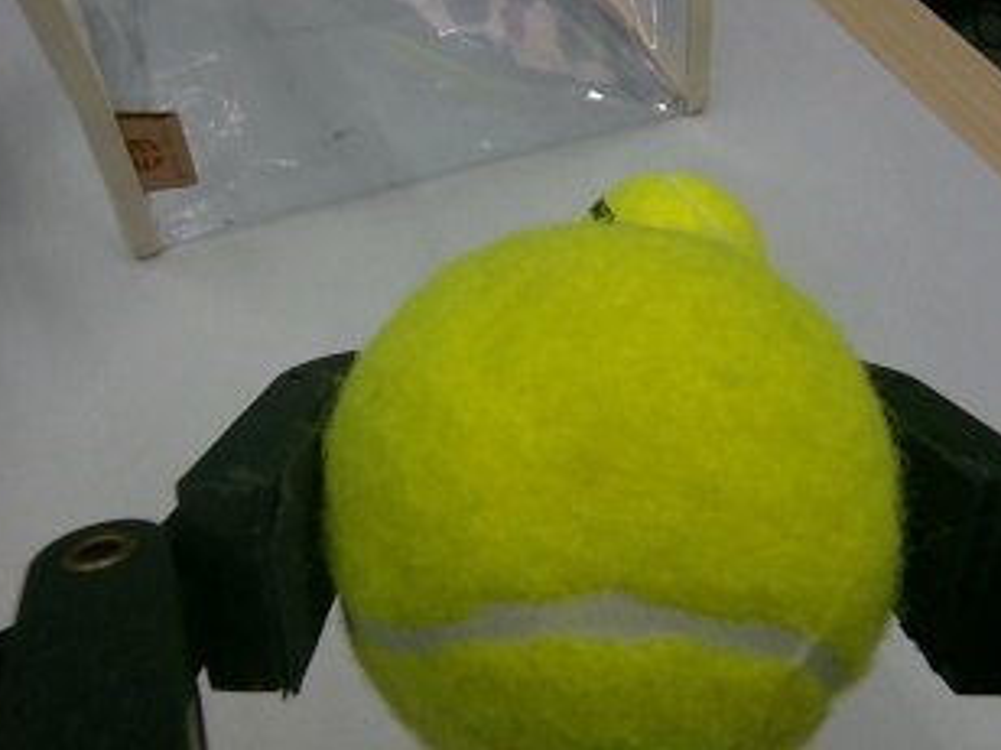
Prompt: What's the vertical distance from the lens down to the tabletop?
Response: roughly 0.219 meters

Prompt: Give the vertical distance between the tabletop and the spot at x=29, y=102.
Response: roughly 0.000 meters

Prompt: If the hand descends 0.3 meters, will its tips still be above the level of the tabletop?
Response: no

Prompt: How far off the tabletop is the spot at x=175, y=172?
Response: roughly 0.034 meters

